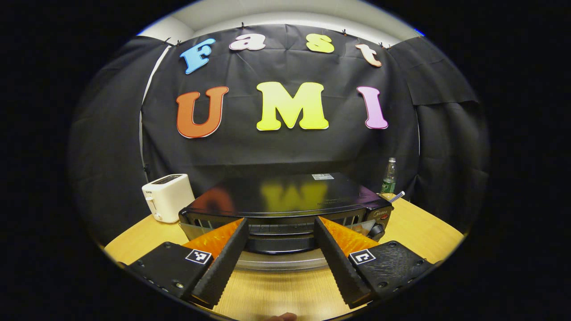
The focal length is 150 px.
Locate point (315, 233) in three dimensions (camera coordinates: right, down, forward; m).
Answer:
(0.035, 0.086, 0.137)

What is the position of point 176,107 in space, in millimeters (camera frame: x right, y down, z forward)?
(-543, -327, 519)

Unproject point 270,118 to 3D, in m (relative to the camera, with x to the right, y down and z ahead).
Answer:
(-0.056, -0.217, 0.567)

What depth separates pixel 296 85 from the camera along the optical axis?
22.25 inches

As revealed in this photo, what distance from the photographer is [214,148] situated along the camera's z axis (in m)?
0.568

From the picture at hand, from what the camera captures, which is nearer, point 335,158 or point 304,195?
point 304,195

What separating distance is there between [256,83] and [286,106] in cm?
19.9

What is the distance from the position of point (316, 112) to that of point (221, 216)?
573 millimetres

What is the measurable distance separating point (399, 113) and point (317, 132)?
589mm

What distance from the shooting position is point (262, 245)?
0.458ft

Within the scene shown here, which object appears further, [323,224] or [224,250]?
[323,224]

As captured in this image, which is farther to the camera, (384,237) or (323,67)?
(323,67)

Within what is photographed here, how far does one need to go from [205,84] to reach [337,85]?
65.3 cm

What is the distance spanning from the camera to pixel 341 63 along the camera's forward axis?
1.839ft

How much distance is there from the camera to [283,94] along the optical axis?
561mm

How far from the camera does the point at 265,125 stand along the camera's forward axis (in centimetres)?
56.9

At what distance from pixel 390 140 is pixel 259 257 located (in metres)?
0.811

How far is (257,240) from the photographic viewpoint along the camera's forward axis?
0.148 meters

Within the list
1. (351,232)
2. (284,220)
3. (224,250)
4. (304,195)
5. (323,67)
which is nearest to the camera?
(224,250)

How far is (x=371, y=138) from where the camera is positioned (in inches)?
22.92

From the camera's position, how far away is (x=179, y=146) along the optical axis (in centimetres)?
55.0

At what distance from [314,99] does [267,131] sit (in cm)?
26.7

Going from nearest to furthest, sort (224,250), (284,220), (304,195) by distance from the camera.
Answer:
(224,250), (284,220), (304,195)
